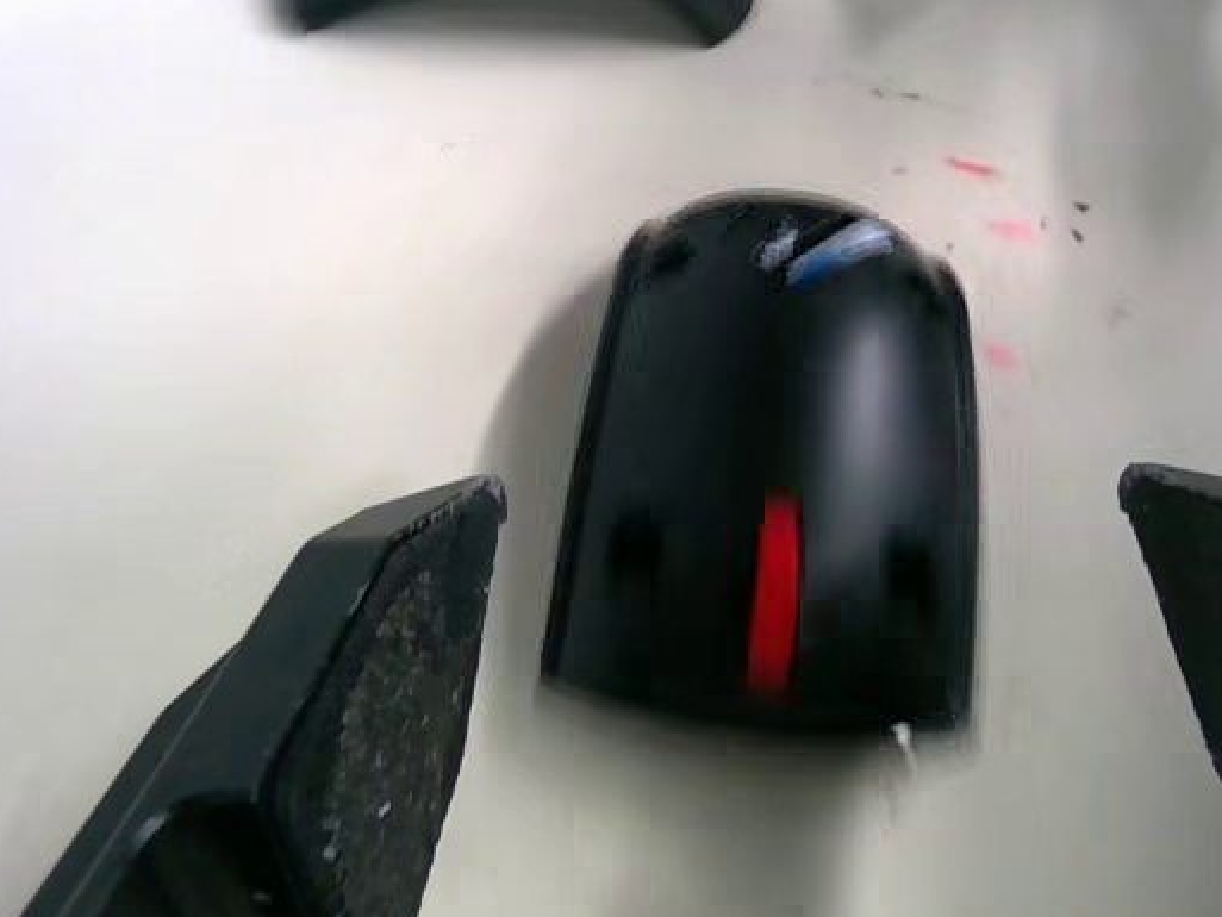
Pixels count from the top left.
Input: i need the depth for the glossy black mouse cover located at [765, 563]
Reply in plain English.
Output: Its depth is about 0.120 m.
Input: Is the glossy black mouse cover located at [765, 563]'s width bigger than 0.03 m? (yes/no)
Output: Yes
